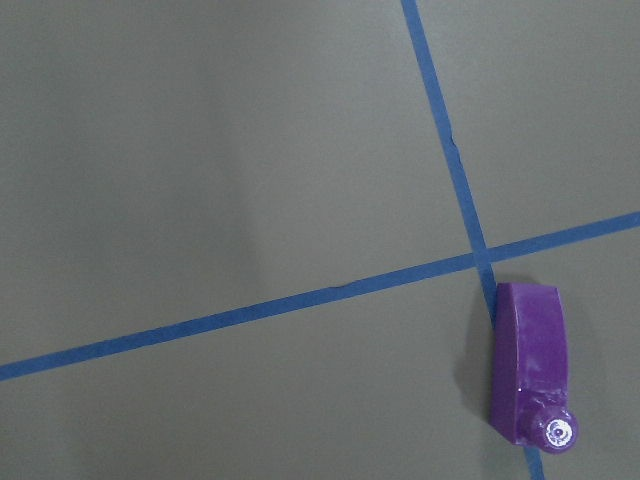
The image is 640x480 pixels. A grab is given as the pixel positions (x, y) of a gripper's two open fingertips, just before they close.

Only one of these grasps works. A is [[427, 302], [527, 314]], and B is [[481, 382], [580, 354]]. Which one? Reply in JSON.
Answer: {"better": "B", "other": "finger_hits_object"}

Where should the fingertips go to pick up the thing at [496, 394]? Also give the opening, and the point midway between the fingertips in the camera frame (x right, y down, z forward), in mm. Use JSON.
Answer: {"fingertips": [[486, 356], [573, 362]], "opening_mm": 54, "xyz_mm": [130, 73, 288]}

